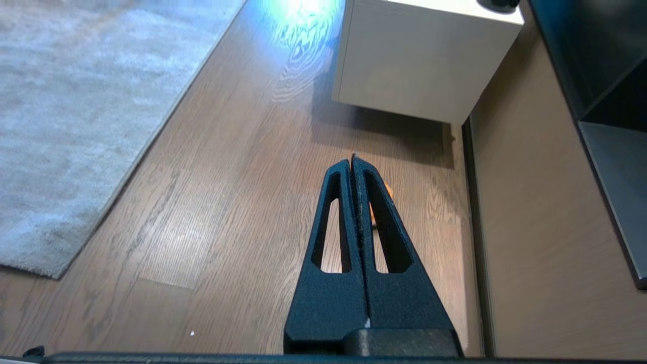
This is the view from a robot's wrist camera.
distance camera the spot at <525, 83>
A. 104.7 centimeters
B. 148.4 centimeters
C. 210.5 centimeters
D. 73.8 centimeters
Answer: D.
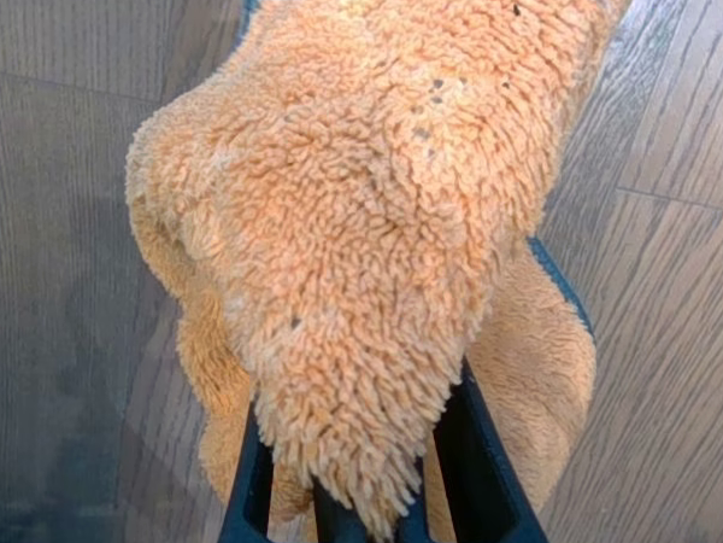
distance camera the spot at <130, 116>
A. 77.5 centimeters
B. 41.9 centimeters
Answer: B.
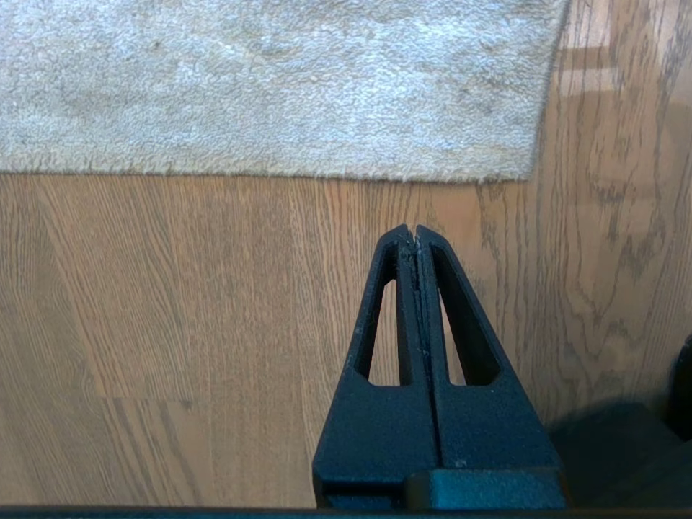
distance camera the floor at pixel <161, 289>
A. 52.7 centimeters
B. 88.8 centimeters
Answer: A.
